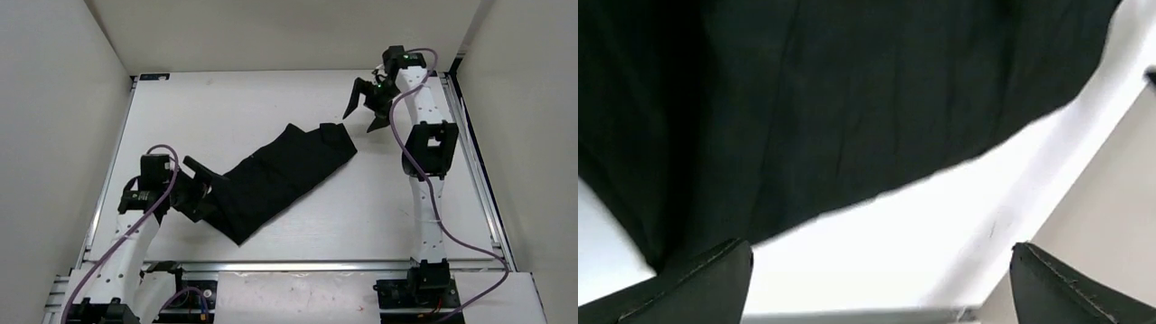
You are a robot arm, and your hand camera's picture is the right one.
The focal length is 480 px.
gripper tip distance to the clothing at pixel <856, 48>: 12.4 cm
